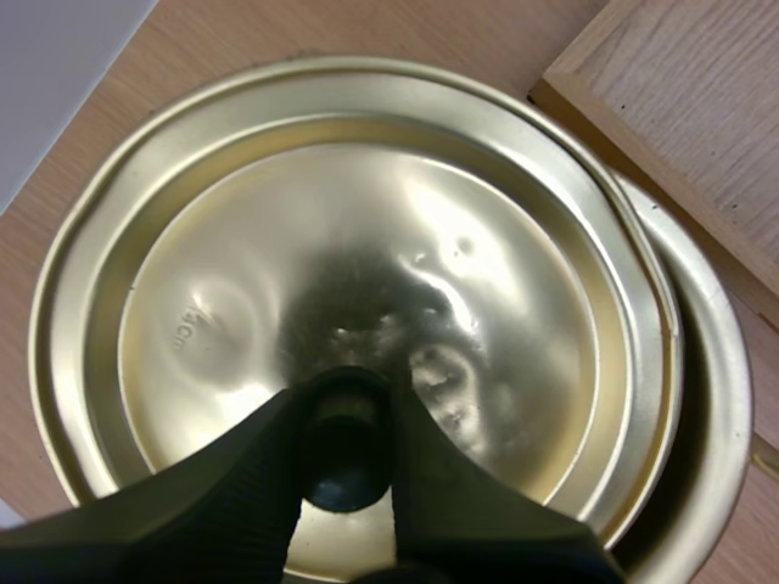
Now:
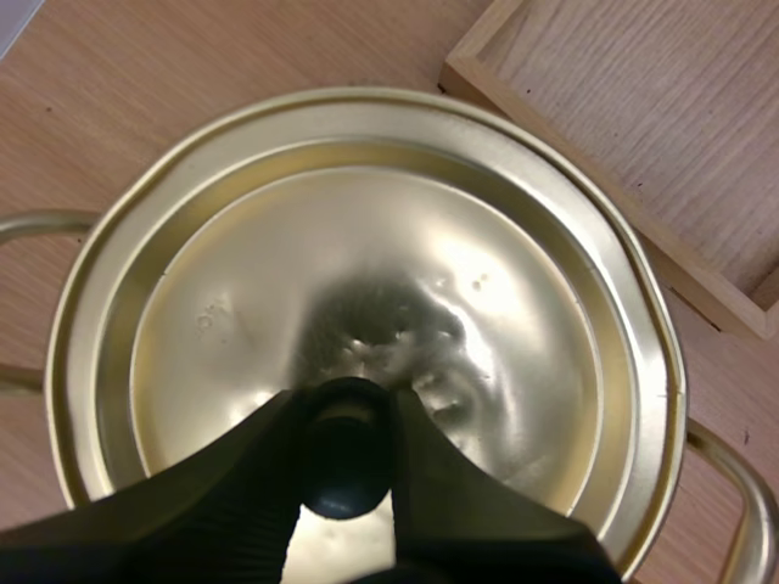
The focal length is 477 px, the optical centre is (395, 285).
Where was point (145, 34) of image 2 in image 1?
[243, 41]
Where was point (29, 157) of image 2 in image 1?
hidden
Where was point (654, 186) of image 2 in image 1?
[750, 208]
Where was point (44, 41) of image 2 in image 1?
[151, 48]
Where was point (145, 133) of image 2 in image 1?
hidden
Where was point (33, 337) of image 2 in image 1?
hidden
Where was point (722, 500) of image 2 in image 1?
out of view
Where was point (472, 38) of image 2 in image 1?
[572, 53]
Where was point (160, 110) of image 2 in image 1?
hidden
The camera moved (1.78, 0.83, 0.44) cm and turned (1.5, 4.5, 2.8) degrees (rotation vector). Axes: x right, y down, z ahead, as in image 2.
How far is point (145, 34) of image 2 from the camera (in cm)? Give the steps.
Match in image 1: (243, 41)
Lens distortion: small
With the camera's turn undone = (243, 41) rotated by (-1.5, -4.5, -2.8) degrees = (191, 58)
Disparity in x = 191 - 145 = 46 px
Pixels from centre = 191 - 395 = -204 px
Depth = (focal length * move right - pixels from centre * move ahead) / disparity = (477 * 1.78 - (-204) * 0.44) / 46 = (849.06 - (-89.76)) / 46 = 938.82 / 46 = 20.4 cm
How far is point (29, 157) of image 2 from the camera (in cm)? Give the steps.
Match in image 1: hidden, so can't triangulate
Estimated depth ~ 20.1 cm
